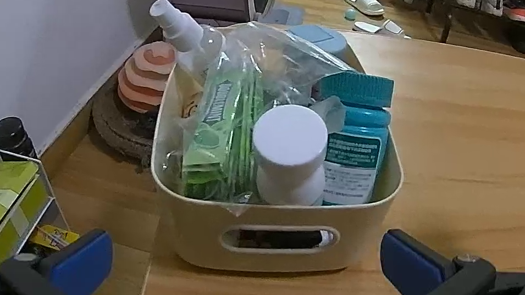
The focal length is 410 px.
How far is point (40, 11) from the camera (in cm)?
82.1
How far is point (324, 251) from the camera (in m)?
0.232
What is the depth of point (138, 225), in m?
0.916
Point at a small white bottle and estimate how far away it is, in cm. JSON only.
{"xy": [290, 138], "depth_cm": 17.7}
